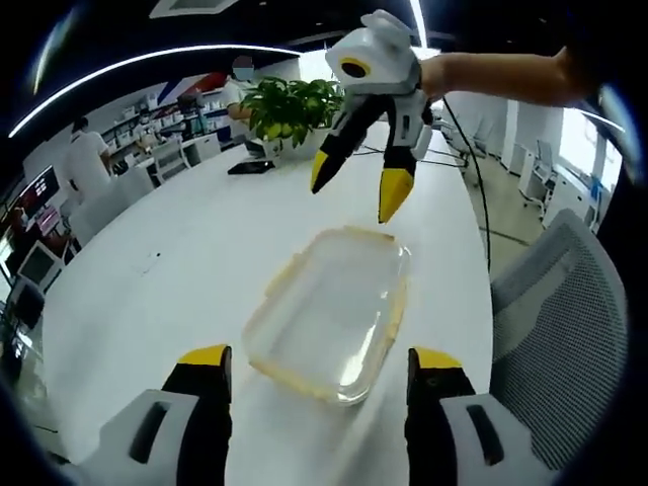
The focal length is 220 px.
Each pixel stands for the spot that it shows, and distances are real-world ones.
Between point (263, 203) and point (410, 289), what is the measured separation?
14.22 inches

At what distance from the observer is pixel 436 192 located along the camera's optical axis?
0.470 m

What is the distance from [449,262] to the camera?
290 millimetres

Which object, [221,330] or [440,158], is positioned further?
[440,158]

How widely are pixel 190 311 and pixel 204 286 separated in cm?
4.8

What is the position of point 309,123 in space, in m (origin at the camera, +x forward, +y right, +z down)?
(0.624, -0.037, -0.424)

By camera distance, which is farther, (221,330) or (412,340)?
(221,330)

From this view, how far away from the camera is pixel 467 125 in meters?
1.944

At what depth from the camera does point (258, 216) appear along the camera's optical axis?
0.427 m

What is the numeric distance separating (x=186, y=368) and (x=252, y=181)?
596 mm

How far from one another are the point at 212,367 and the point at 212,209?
488 mm

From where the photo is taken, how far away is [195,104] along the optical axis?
10.005 feet

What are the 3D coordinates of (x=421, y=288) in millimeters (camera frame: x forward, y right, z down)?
(260, 135, 50)

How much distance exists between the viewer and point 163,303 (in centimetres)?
26.2

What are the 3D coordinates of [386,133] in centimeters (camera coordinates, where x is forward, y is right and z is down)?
(108.4, 38.8, -68.9)

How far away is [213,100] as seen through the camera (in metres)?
4.138

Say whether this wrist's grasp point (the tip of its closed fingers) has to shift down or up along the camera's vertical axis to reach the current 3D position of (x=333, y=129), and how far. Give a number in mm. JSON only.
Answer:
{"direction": "up", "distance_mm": 183}

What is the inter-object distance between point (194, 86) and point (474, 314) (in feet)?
21.172

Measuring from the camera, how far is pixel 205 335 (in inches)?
8.79

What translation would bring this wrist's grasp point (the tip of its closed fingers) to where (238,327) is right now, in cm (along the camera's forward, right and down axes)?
(10.9, -9.6, 4.2)

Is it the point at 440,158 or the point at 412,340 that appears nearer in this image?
the point at 412,340

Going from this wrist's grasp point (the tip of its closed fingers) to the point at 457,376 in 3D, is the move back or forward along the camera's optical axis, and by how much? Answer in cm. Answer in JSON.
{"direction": "back", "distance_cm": 5.6}

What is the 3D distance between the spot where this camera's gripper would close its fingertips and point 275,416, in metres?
0.117

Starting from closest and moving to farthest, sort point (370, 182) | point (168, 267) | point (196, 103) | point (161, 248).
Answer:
1. point (168, 267)
2. point (161, 248)
3. point (370, 182)
4. point (196, 103)

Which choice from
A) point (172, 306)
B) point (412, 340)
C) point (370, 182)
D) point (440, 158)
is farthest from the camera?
point (440, 158)

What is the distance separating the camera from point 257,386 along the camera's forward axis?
17.9 centimetres

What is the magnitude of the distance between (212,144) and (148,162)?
42.23 inches
